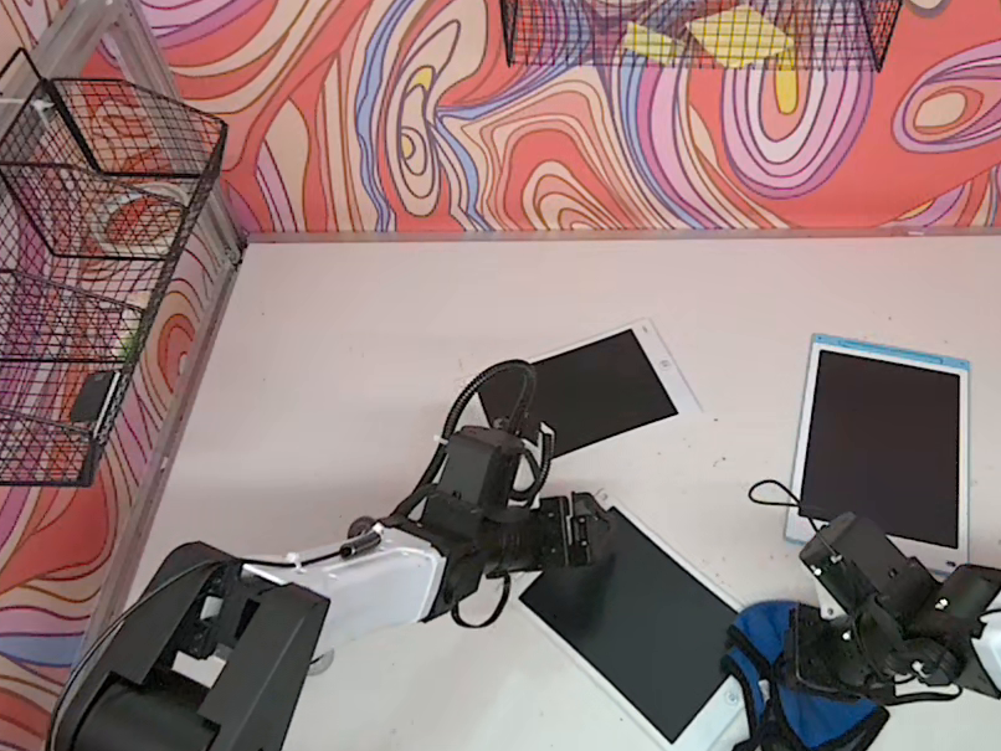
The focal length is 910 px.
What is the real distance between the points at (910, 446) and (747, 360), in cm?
21.0
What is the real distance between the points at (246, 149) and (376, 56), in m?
0.23
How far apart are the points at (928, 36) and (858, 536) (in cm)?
61.8
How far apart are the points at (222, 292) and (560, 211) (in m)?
0.47
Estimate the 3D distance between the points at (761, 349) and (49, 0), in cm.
83.5
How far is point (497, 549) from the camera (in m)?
0.78
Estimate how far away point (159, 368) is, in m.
1.09
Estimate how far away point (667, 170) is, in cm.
119.7
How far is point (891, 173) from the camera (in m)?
1.20
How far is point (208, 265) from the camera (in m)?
1.23
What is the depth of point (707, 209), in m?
1.25
